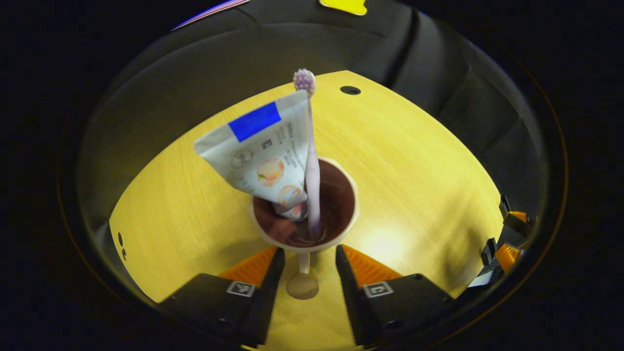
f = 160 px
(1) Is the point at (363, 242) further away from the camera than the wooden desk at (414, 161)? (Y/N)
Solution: N
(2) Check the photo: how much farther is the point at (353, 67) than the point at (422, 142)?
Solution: 8.9 cm
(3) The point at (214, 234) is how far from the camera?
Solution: 18.5 cm
